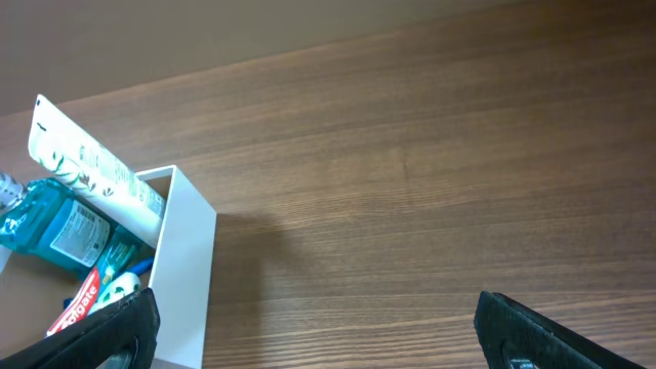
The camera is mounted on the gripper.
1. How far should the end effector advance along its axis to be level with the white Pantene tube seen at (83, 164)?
Roughly 18.2 cm.
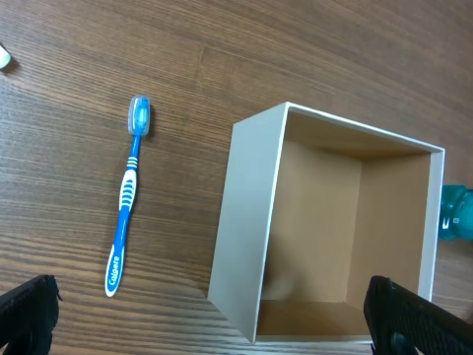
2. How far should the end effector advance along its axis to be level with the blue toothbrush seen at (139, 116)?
Roughly 21.1 cm.
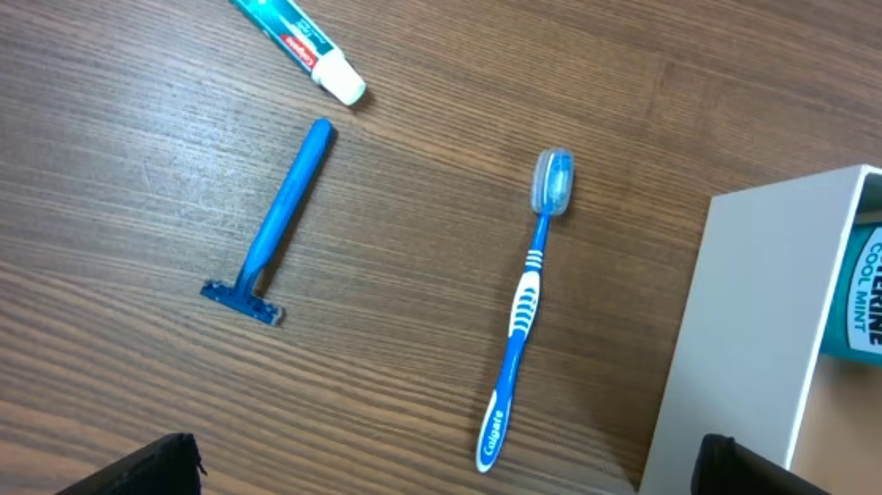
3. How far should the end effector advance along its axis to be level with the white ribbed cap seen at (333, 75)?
Roughly 21.5 cm.
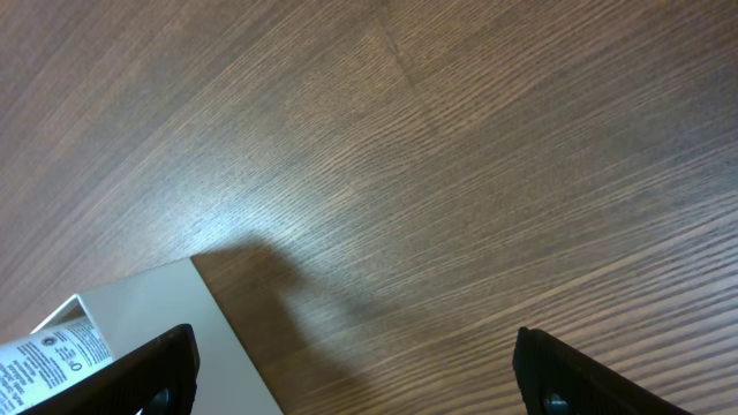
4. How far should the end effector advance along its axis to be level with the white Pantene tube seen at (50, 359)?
Roughly 10.4 cm.
